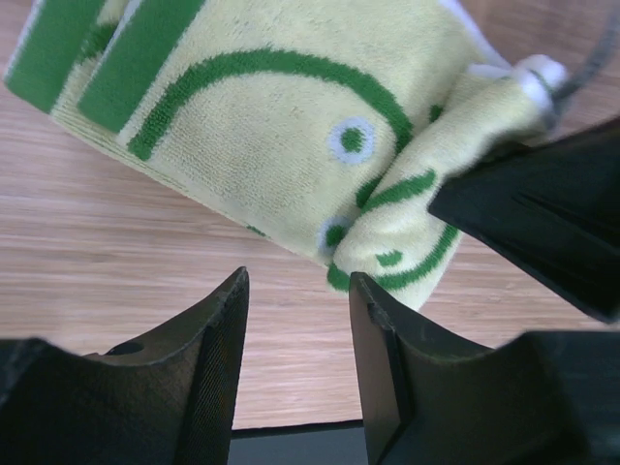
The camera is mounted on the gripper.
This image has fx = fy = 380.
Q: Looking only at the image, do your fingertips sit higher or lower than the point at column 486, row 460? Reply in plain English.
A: In the image, the fingertips appear higher than the point at column 486, row 460.
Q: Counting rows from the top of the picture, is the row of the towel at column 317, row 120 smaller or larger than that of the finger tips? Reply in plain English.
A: The row number is smaller for the towel at column 317, row 120.
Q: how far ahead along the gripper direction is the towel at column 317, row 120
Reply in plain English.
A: The fingertips would come level with the towel at column 317, row 120 after a forward move of 5.2 centimetres.
